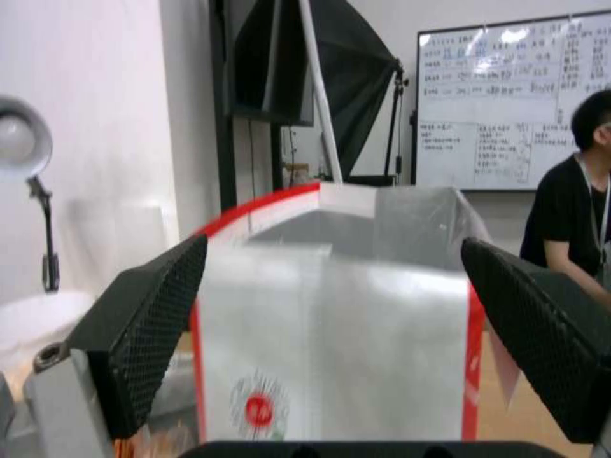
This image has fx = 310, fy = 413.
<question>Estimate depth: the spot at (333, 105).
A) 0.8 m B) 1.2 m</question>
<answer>B)</answer>
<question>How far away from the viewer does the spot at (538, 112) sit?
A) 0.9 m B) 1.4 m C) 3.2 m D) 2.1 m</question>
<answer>D)</answer>
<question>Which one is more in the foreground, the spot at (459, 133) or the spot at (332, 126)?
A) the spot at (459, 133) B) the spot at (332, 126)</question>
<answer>B)</answer>
